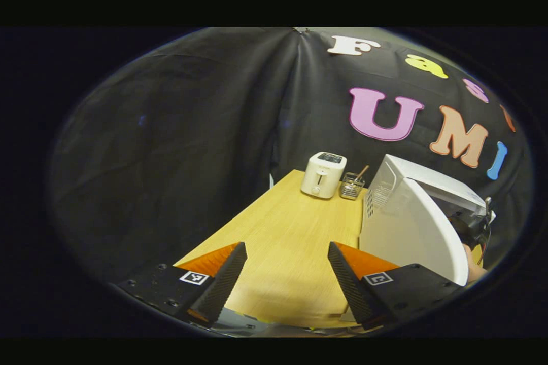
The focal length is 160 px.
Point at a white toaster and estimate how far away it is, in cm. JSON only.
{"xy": [326, 165], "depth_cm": 49.0}
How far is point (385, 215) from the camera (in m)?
0.296
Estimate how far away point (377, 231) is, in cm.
29.9
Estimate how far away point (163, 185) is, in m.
0.352
